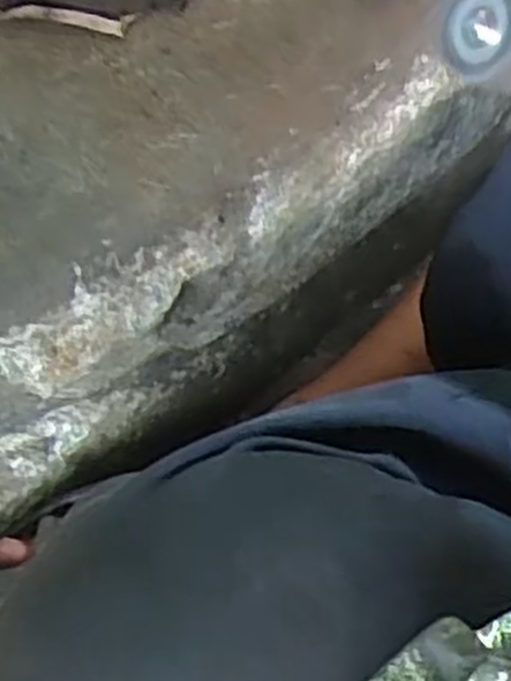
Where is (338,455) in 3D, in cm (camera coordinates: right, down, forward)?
(3.0, 4.2, 31.9)

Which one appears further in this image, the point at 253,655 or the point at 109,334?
the point at 109,334

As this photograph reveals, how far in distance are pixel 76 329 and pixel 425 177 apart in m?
0.238

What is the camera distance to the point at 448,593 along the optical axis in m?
0.264

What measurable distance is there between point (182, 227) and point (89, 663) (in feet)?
0.638

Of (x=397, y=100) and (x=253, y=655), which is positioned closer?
(x=253, y=655)

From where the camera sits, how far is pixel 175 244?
1.292 ft

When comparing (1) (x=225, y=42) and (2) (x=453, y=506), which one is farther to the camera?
(1) (x=225, y=42)

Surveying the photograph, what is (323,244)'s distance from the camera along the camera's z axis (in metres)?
0.477

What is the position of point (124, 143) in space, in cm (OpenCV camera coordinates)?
(-5.8, -8.6, 40.3)

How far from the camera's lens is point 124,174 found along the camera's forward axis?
39.3 cm

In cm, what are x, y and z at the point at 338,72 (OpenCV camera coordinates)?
(3.9, -12.6, 42.5)

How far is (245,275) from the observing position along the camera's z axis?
0.435 meters

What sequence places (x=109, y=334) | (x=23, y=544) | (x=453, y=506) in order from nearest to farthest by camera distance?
(x=453, y=506) → (x=109, y=334) → (x=23, y=544)

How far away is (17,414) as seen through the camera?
41.3 centimetres

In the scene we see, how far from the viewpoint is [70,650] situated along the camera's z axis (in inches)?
10.55

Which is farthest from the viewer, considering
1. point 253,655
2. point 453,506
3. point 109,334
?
point 109,334

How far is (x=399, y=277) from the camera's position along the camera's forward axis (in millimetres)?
625

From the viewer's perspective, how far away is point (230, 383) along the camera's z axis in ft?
1.783

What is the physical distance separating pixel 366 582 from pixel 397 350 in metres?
0.240

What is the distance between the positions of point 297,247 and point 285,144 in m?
0.061

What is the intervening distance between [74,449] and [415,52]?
26.4 centimetres

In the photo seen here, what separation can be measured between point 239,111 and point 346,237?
0.362ft
